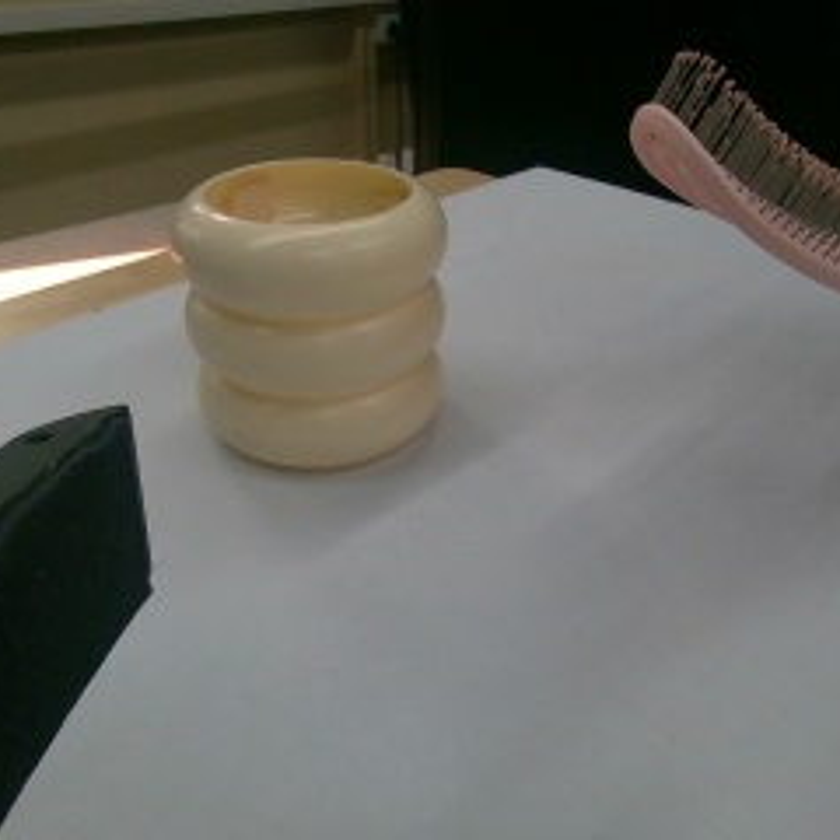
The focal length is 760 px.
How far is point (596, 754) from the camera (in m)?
0.207
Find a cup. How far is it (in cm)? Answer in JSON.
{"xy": [309, 309], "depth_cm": 26.0}
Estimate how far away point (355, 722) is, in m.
0.214
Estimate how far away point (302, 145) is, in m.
1.802
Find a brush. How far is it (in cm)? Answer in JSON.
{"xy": [789, 194], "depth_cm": 25.1}
